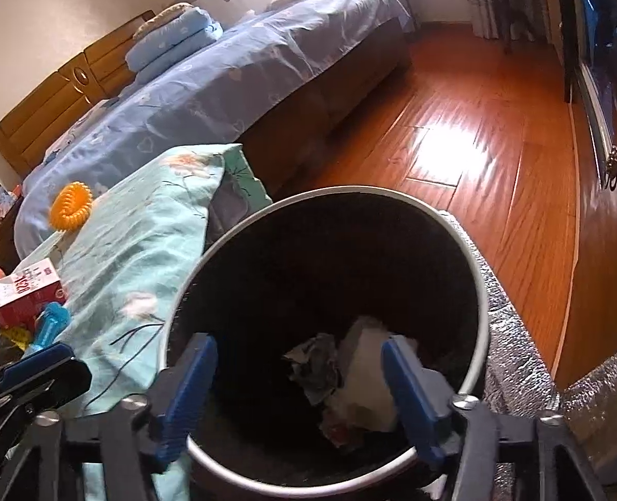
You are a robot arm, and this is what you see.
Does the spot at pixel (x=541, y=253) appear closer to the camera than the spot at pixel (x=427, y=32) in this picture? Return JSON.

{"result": true}

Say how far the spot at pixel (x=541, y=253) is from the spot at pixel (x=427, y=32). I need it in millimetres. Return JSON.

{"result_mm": 2020}

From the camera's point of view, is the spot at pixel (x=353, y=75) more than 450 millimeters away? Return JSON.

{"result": true}

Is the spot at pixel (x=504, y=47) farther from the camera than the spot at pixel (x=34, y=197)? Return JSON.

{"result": true}

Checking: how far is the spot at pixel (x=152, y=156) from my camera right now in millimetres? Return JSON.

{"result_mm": 636}

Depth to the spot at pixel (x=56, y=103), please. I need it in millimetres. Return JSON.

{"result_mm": 1718}

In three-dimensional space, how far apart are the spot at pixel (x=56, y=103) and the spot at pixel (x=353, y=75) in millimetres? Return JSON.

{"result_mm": 2278}

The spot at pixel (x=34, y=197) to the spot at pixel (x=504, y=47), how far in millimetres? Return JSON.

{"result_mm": 2255}

